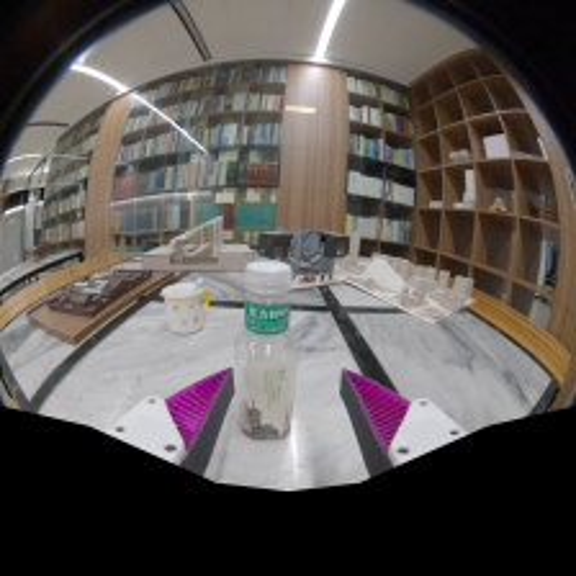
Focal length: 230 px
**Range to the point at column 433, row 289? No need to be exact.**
35 inches

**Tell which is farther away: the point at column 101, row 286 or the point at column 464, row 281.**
the point at column 464, row 281

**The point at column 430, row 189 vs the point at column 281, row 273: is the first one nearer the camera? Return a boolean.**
false

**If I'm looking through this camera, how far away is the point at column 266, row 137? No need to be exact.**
82 inches

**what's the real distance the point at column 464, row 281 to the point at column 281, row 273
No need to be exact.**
41 inches

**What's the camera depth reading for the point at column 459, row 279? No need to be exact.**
33 inches

